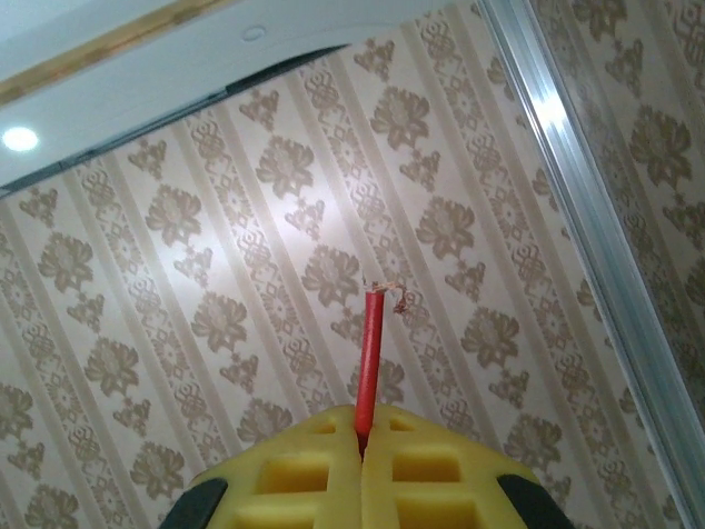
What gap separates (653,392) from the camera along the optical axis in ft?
1.500

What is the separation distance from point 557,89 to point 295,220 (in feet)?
1.021

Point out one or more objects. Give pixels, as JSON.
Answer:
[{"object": "red cable", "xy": [369, 351]}]

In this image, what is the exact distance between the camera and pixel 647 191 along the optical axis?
1.259 ft

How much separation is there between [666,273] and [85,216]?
0.620m

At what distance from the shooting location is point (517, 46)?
1.482 feet

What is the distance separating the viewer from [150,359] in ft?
1.676

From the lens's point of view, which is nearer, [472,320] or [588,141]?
[588,141]

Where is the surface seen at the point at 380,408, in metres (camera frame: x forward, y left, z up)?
(0.088, -0.006, -0.029)

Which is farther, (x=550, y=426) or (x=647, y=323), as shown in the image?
(x=550, y=426)

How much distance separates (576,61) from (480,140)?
0.388 feet

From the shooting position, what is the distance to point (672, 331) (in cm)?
42.9

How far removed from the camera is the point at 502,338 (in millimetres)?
494

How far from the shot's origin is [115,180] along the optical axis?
501 millimetres

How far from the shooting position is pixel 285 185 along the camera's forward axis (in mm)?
495

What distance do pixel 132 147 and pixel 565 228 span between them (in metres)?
0.502

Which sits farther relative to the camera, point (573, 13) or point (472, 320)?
point (472, 320)

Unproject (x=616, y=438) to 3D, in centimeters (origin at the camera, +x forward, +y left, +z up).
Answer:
(49.3, -30.4, -20.0)
